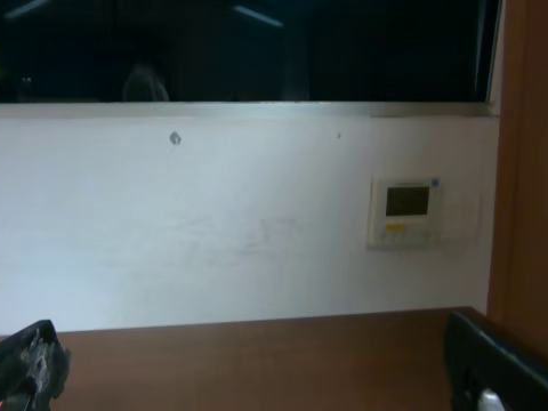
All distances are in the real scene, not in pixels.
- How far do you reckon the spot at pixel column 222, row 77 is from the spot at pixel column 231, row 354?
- approximately 45.5 cm
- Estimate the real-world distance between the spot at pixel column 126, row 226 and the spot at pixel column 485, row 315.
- approximately 71.4 cm
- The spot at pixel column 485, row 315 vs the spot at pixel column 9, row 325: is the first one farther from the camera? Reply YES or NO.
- YES
